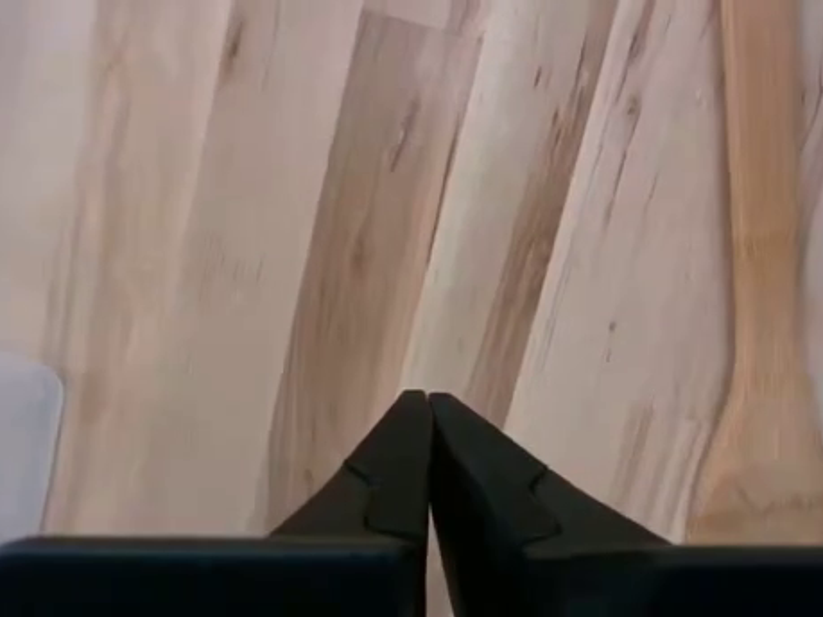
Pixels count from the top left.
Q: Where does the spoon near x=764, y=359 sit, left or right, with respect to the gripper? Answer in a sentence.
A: The spoon near x=764, y=359 is positioned to the gripper's right.
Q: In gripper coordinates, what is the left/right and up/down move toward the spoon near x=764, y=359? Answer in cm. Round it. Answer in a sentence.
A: Aligning the claw with the spoon near x=764, y=359 in the end effector's frame takes 14 centimetres right and 3 centimetres down.
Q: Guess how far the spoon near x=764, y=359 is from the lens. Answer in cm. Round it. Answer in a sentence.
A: Along the camera's viewing axis, the spoon near x=764, y=359 is 23 centimetres out.
